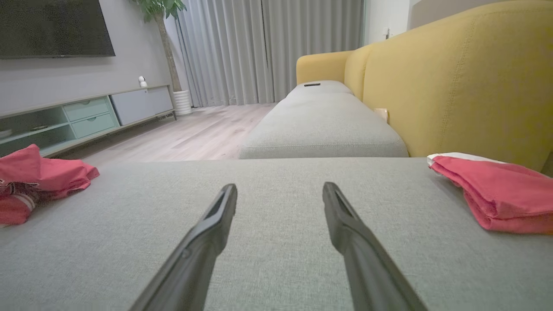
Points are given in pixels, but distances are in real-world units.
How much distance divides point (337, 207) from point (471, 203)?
0.283 m

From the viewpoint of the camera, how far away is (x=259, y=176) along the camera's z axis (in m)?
0.399

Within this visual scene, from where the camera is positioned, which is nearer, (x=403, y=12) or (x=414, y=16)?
(x=414, y=16)

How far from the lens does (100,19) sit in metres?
2.171

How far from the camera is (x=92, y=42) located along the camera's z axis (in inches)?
83.20

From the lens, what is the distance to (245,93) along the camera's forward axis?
392.4 centimetres

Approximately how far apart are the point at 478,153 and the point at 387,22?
209.2 centimetres

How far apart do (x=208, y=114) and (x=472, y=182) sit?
11.536ft

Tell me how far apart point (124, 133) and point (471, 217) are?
3.346m

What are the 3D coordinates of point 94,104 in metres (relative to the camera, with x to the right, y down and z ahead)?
(-1.735, -0.651, 1.966)

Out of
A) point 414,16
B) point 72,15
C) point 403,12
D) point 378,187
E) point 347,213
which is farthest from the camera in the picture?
point 72,15

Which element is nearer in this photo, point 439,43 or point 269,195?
point 269,195

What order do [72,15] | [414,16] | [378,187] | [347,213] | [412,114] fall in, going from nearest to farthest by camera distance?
[347,213], [378,187], [412,114], [414,16], [72,15]

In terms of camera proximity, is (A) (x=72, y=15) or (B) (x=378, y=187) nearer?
(B) (x=378, y=187)

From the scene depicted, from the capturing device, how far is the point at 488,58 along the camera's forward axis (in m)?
0.450

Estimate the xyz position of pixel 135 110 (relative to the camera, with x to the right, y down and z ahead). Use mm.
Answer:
(-1625, -717, 2412)

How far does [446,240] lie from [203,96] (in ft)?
14.624

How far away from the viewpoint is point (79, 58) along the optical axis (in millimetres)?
2094

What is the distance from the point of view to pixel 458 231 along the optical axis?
0.241 meters

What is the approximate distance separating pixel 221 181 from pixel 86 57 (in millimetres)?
2802

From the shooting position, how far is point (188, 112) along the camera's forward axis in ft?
11.472

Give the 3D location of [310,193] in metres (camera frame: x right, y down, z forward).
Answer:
(0.053, 0.032, 0.330)

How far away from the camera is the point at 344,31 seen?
10.691ft
